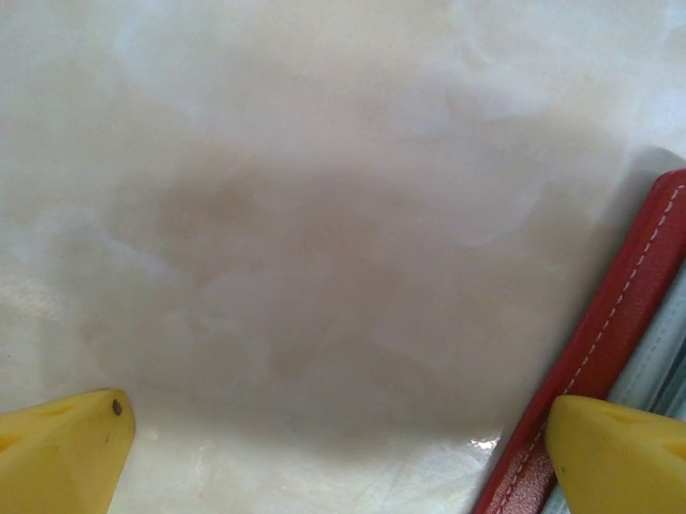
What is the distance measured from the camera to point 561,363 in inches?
3.68

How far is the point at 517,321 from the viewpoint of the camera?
0.307 feet

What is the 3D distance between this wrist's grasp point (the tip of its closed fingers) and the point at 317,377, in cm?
0.9

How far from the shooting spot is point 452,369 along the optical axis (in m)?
0.095

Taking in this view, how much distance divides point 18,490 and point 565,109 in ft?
0.387

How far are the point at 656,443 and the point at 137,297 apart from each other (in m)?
0.100

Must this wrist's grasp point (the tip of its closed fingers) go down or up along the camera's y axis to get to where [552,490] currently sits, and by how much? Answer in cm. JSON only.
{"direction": "down", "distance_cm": 1.9}

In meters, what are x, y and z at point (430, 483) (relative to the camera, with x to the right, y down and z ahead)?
(0.023, 0.053, 0.100)

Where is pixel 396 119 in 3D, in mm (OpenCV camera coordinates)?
(12, -29, 85)

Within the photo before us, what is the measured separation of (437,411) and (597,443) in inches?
1.25

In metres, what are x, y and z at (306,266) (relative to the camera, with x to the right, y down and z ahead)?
(-0.006, 0.001, 0.090)

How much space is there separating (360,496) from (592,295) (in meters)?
0.071

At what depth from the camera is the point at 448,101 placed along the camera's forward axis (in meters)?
0.085

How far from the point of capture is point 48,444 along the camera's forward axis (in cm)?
6.9

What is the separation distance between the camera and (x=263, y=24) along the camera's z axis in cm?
8.2

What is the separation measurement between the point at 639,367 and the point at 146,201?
108mm

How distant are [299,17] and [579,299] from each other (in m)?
0.084

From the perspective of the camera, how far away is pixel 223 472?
98mm

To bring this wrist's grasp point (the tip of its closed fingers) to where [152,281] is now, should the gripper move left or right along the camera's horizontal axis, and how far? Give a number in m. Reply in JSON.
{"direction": "left", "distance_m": 0.040}

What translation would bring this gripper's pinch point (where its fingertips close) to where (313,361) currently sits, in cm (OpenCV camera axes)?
(-0.6, -1.2, 0.0)

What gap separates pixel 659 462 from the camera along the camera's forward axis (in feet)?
0.208

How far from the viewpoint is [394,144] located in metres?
0.086
